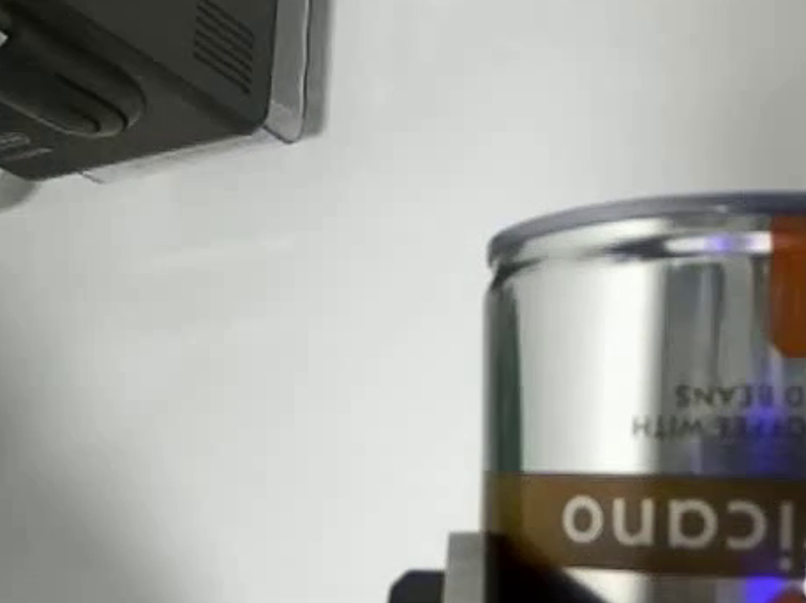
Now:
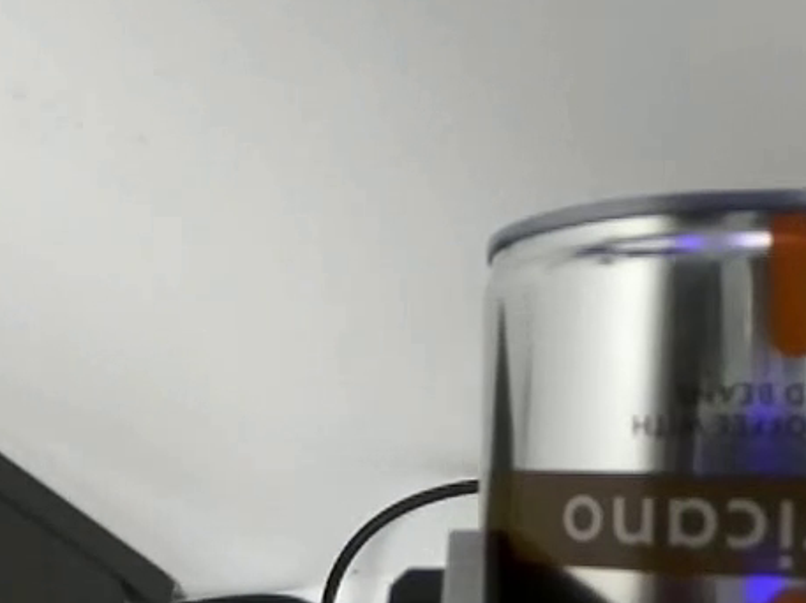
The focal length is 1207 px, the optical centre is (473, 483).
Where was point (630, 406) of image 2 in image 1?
moved
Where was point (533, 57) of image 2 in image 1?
out of view
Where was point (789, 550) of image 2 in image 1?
moved
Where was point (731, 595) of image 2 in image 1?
moved
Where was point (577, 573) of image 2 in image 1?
moved
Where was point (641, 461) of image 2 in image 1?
moved
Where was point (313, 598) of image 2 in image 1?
out of view
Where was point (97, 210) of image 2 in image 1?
out of view
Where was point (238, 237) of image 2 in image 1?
out of view
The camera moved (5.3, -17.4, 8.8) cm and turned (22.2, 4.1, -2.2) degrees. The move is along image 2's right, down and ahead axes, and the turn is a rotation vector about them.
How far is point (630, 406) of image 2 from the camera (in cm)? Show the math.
Match in image 1: it moved, so can't triangulate
Depth ~ 14.3 cm
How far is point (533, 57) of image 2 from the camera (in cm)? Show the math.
Match in image 1: out of view, so can't triangulate
Depth ~ 38.5 cm
